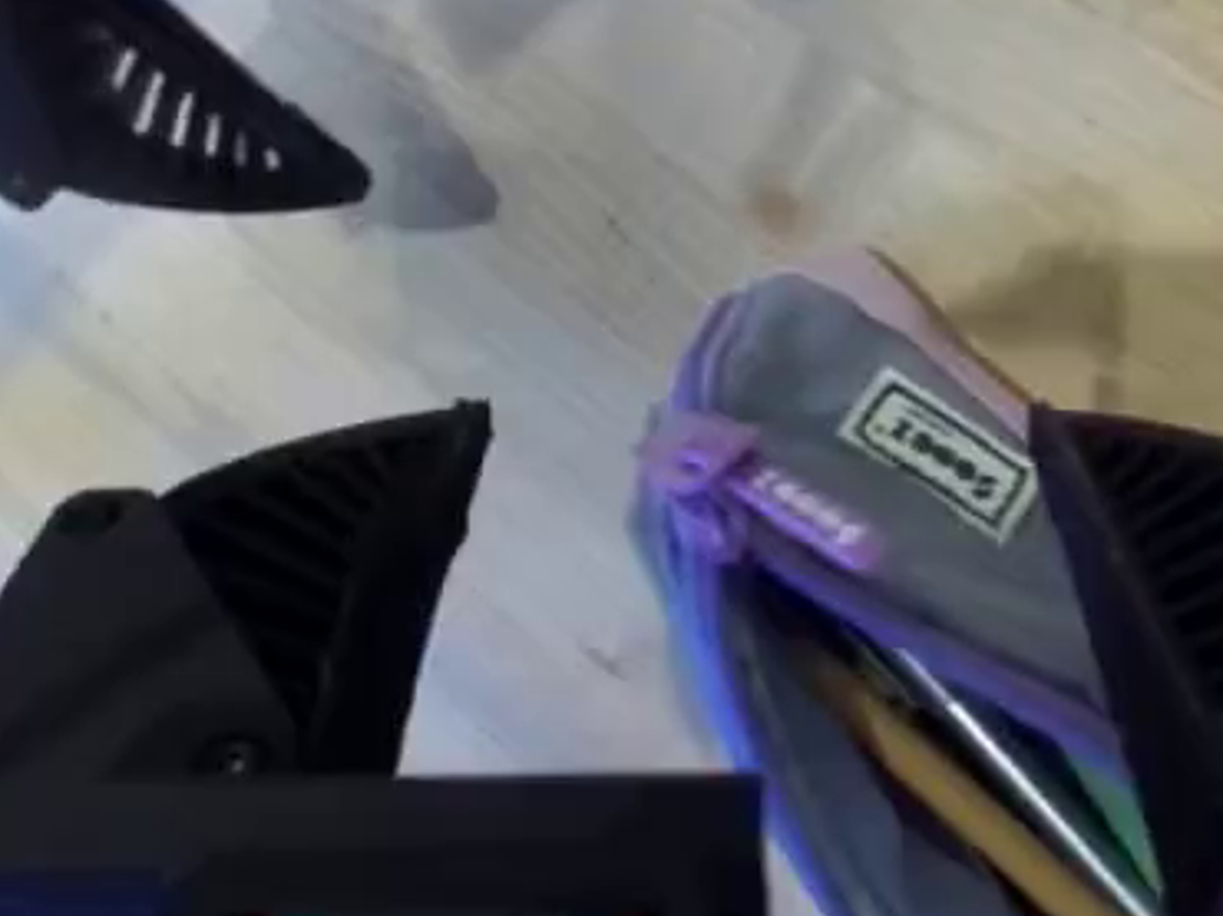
Compute the depth of the bag in camera coordinates. [centimeters] No need to be exact. Tell me briefly.
Measured from the camera, the bag is 22 cm away.
how big is the white label lengthwise
[centimeters] No need to be exact. Use a full sentence.
The longest visible dimension of the white label is 4 cm.
Find the distance between the white label and the camera. [centimeters] No need to be exact. Use a full sentence.
The picture puts the white label at a depth of 24 cm.
